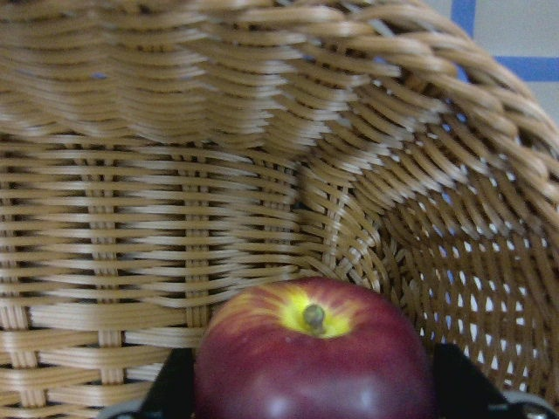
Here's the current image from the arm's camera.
To line the hand up with the apple at <306, 348>, how far left or right, and how far up or down?
Answer: left by 0.4 cm, up by 2.2 cm
Depth to the apple at <306, 348>, please.
Answer: approx. 11.7 cm
